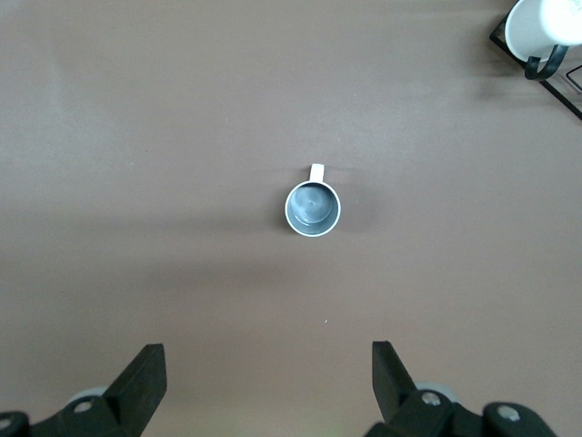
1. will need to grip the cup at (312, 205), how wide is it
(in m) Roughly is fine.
0.09
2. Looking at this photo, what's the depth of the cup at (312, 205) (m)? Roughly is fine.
0.62
